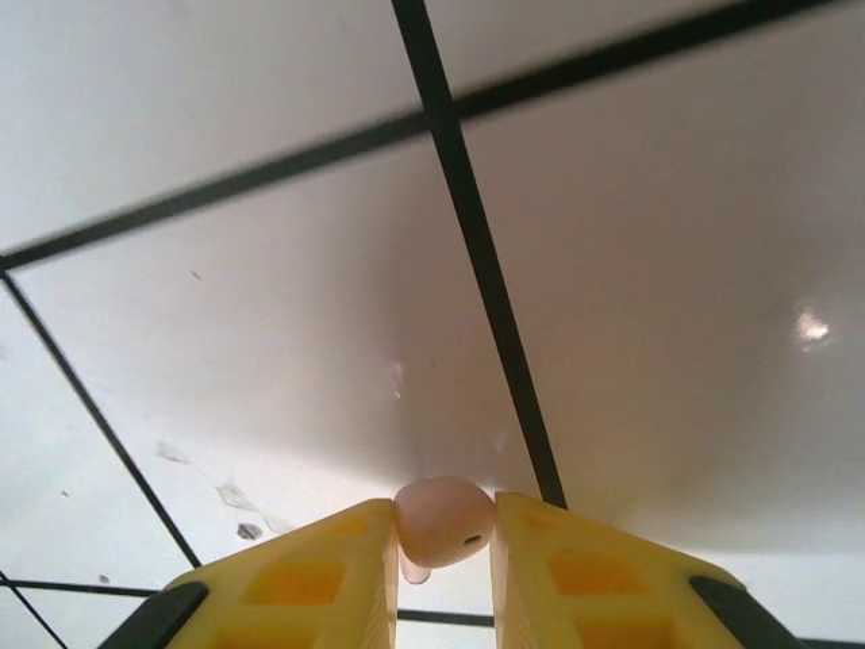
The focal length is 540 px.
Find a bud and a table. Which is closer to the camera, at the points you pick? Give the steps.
Bud: at (442, 521), depth: about 8.8 cm
Table: at (649, 203), depth: about 6.6 cm
Compare the depths: 6.6 < 8.8
Answer: table
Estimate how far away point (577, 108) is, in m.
0.06
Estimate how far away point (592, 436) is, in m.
0.08
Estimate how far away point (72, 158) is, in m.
0.09
